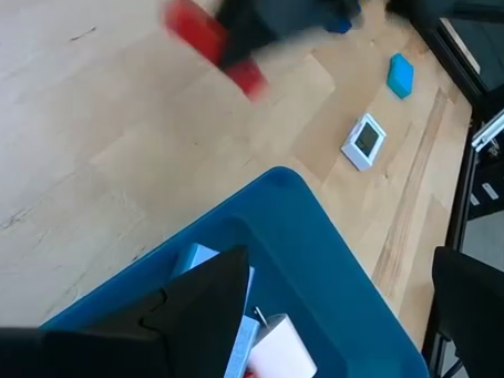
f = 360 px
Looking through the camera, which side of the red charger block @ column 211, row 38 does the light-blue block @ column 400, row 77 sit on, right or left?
right
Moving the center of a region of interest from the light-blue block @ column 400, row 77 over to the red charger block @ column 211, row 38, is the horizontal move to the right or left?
left
